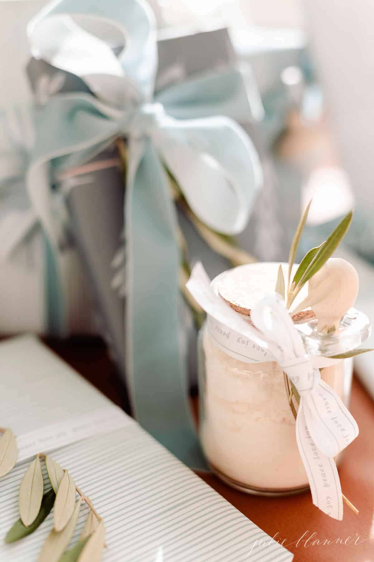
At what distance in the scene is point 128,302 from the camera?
454 millimetres

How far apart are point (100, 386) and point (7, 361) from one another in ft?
0.31

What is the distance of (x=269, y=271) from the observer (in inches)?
14.4

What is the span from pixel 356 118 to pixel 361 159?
50mm

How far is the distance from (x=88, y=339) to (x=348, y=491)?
0.33 meters

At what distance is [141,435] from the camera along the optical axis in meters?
0.38

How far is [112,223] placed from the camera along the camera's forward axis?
0.47 meters

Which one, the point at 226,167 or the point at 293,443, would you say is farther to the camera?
the point at 226,167

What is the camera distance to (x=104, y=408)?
0.40 meters

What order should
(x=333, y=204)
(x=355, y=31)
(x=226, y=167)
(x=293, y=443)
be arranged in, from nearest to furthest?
(x=293, y=443), (x=226, y=167), (x=355, y=31), (x=333, y=204)

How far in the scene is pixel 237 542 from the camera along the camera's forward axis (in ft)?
0.96

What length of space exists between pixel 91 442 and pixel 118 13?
341 millimetres

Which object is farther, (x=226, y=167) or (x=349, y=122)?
(x=349, y=122)

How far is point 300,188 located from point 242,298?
1.79ft

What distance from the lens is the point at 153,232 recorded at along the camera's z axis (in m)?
0.46

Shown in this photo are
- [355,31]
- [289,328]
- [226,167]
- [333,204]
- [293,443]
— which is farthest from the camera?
[333,204]

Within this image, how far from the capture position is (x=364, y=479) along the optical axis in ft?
1.21

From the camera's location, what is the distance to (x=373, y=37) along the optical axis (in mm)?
588

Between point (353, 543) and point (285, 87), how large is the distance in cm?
58

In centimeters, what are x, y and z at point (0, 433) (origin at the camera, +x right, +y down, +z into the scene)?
(-13, 11, 36)

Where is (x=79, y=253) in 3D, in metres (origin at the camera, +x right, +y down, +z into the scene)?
(-0.10, -0.03, 0.48)

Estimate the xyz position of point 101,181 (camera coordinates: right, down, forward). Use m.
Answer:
(-0.08, -0.09, 0.47)

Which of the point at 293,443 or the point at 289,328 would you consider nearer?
the point at 289,328
